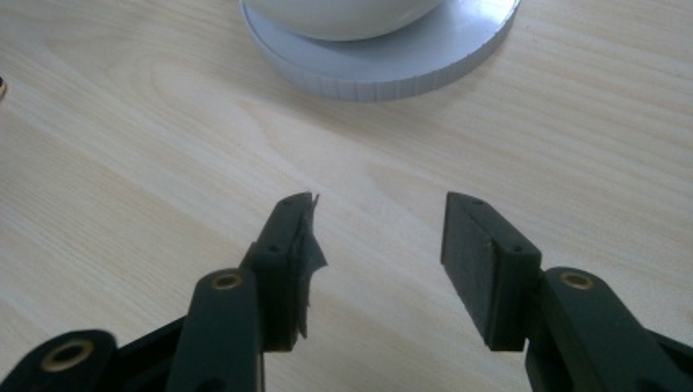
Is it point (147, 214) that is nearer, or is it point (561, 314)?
point (561, 314)

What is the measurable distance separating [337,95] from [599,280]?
0.500 feet

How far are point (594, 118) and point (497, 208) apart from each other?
0.070 m

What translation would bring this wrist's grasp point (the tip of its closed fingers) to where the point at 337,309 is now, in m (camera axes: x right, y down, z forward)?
(-0.013, 0.044, 0.044)

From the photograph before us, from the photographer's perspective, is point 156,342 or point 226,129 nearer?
point 156,342

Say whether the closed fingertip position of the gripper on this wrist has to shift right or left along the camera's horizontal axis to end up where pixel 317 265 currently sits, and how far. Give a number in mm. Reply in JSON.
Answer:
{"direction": "left", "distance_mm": 22}

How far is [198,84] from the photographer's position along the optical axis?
21.1cm

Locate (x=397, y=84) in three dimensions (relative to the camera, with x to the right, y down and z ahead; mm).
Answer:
(27, -57, 182)

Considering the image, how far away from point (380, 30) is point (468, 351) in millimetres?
144

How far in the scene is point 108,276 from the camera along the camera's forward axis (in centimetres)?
17.5

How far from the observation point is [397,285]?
15.7cm

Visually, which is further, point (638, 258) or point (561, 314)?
point (638, 258)

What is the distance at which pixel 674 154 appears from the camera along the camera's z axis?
16.4 cm

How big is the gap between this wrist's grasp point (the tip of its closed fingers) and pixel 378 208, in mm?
59

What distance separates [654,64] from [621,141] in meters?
0.051

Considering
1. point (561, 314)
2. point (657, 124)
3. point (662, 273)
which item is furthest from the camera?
point (657, 124)

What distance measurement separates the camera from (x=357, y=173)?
17.8 cm

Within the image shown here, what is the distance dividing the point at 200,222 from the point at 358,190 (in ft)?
0.269

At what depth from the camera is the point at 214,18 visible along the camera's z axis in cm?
22.9

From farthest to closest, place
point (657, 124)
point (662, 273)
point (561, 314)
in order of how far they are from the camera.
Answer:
point (657, 124) → point (662, 273) → point (561, 314)

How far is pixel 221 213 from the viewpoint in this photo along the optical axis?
180 mm

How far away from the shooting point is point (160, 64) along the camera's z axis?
0.221 m

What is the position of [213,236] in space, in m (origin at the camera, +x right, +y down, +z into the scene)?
(-0.066, 0.020, 0.176)

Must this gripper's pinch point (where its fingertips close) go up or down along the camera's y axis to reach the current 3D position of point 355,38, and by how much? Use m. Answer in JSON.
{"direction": "up", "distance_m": 0.081}

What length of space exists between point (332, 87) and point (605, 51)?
0.147m

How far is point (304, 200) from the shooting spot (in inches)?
4.03

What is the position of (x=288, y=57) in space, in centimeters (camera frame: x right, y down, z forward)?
(-3.1, -7.5, 19.2)
